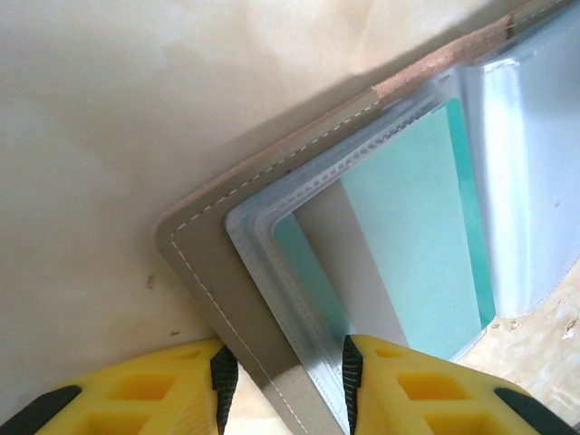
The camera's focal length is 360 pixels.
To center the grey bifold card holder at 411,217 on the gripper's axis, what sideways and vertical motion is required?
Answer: 1.3 in to the right, then 1.3 in up
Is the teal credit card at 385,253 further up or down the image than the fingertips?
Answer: up
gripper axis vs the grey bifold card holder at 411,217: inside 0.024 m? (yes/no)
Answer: no
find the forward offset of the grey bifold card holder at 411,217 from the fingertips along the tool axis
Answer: 0.6 in
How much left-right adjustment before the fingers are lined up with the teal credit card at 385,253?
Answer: 1.0 in to the right
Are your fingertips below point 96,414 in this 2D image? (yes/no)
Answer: no
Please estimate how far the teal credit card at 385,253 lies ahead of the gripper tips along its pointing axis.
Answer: 0.4 in
